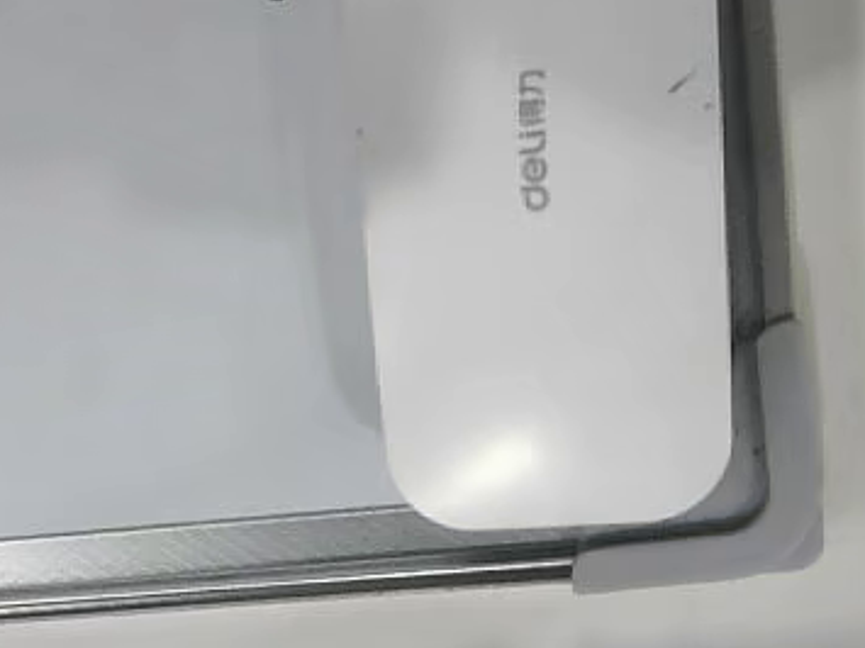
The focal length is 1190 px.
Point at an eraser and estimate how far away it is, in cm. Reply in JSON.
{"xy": [554, 264], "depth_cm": 20.5}
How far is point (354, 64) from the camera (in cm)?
20.7
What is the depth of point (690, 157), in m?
0.199
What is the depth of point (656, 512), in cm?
21.5
